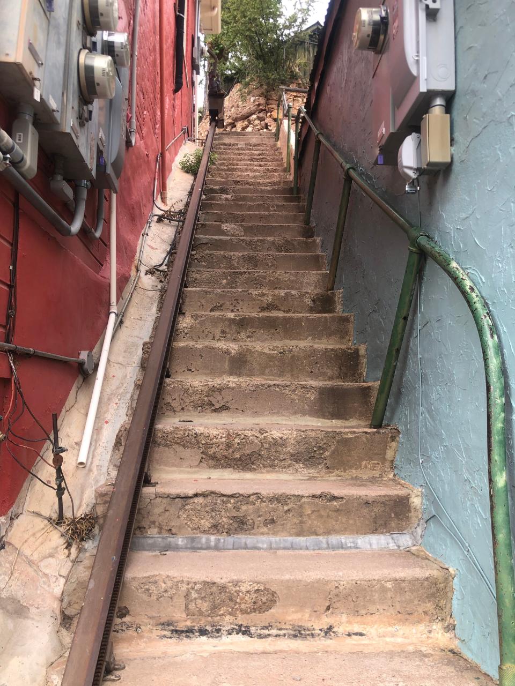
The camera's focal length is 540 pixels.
(1) Need to know how long the metal strip in step at (279, 542) is before moving on.
A) 0.47 m
B) 4.53 m
C) 2.13 m
D) 1.01 m
Solution: D
(2) Estimate the distance between the camera and the metal conduit pipe at (105, 343).
A) 2.59 m
B) 3.68 m
Solution: A
(3) Tell me the distance between the camera and the beige electrical box at (435, 141).
A) 3.75 m
B) 18.08 m
C) 8.23 m
D) 1.71 m
Solution: D
(4) Okay, and how long is the beige electrical box at (435, 141)?
A) 0.30 m
B) 0.84 m
C) 0.18 m
D) 0.50 m
Solution: C
(5) Give an estimate of the overall length of the cracked concrete step at (287, 590).
A) 1.01 m
B) 0.66 m
C) 0.29 m
D) 0.44 m
Solution: A
(6) Edge to edge, how wide is the metal conduit pipe at (105, 343)?
A) 0.01 m
B) 0.03 m
Solution: B
(7) How long is the worn stair tread at (286, 565) please?
A) 0.49 m
B) 2.06 m
C) 1.01 m
D) 4.24 m
Solution: C
